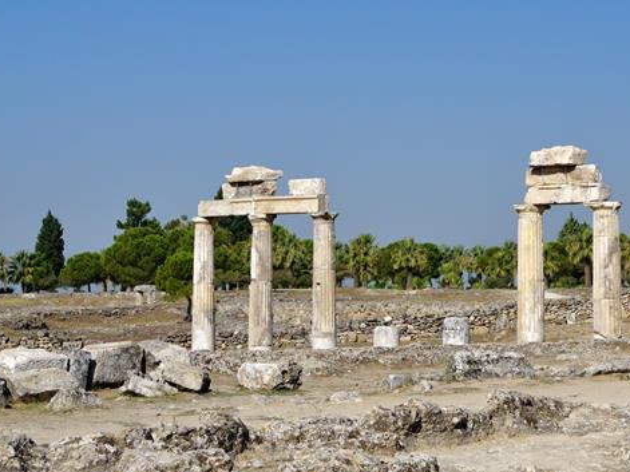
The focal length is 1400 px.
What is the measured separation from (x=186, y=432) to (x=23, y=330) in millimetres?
45429

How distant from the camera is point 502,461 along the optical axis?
15414 millimetres

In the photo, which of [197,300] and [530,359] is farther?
[197,300]

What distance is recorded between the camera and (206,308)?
42.6m

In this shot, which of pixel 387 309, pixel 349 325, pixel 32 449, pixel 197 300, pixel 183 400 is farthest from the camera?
pixel 387 309

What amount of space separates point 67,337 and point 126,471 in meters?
42.3

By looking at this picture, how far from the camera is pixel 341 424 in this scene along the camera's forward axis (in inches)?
641

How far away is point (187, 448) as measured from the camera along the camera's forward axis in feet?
48.8

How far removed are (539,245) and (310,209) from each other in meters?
6.78

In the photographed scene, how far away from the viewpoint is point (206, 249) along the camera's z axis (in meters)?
42.7

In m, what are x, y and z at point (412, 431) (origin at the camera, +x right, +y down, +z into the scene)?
(1.17, 2.35, 16.79)

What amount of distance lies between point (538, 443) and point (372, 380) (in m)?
14.1

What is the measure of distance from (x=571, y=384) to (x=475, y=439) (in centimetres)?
1004

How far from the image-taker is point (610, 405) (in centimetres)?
2046

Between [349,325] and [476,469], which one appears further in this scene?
[349,325]

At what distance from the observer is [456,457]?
15.9 metres

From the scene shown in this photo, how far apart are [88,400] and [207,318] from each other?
19191 millimetres

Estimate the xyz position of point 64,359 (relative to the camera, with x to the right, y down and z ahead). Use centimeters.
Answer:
(-471, 232, 2660)

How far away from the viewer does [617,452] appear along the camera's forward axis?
16040mm

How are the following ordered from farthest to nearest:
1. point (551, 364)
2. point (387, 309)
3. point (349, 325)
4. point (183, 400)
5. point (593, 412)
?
1. point (387, 309)
2. point (349, 325)
3. point (551, 364)
4. point (183, 400)
5. point (593, 412)

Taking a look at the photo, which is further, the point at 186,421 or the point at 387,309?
the point at 387,309

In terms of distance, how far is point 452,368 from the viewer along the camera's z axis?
29057 millimetres

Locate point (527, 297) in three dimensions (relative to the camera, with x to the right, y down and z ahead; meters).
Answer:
(6.19, 1.79, 40.60)
